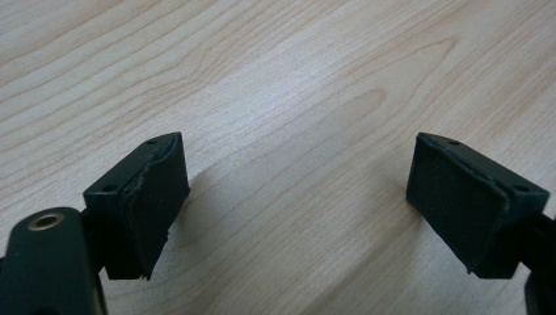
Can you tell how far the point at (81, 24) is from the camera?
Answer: 5in
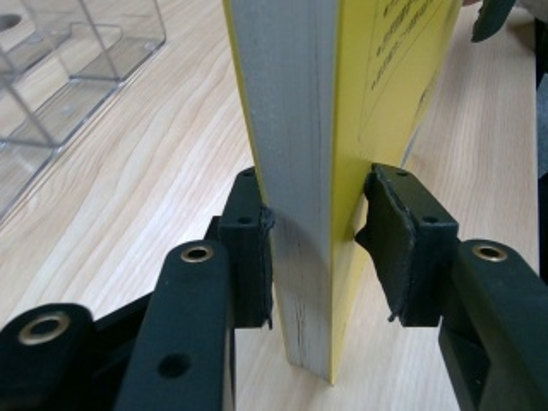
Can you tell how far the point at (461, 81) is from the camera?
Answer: 11in
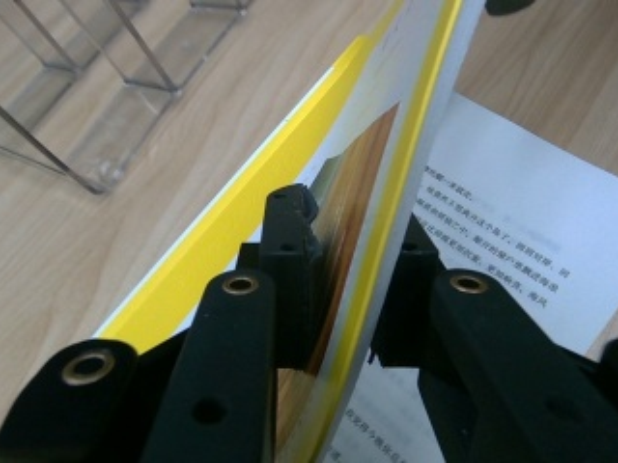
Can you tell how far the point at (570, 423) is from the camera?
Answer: 2in
